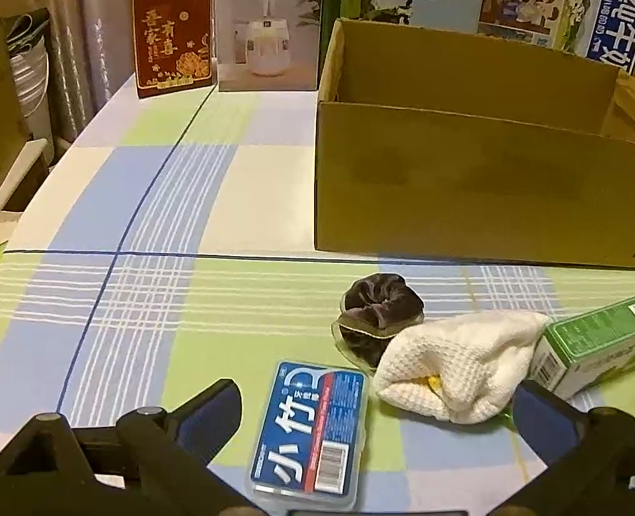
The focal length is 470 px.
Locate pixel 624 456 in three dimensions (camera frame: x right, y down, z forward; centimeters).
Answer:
(5.8, 3.8, 6.9)

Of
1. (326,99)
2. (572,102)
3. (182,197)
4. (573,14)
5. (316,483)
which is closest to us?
(316,483)

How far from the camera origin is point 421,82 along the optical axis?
0.471 m

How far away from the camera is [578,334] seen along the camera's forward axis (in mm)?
241

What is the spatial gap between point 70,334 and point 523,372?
12.14 inches

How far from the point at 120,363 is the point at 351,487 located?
0.177 m

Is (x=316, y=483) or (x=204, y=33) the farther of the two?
(x=204, y=33)

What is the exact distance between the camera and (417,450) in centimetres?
24.8

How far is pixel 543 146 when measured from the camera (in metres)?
0.285

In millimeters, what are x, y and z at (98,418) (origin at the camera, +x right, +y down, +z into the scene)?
(-141, 98, 258)

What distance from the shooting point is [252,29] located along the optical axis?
535 mm

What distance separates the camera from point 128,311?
325 millimetres

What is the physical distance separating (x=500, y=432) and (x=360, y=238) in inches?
7.04

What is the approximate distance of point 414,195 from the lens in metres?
0.326

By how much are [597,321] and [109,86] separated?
5.390ft

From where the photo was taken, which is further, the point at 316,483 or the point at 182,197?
the point at 182,197

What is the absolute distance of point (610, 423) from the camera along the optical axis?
0.078 metres

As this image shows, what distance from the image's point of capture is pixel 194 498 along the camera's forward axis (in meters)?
0.066

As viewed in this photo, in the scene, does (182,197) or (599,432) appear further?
(182,197)

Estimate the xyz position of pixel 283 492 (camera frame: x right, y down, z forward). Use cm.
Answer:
(-1.9, 11.1, 20.2)

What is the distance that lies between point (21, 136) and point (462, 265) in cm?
133.3

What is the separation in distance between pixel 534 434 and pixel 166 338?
25.8 cm

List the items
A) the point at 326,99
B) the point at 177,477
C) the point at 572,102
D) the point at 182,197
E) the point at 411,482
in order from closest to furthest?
the point at 177,477, the point at 411,482, the point at 326,99, the point at 182,197, the point at 572,102
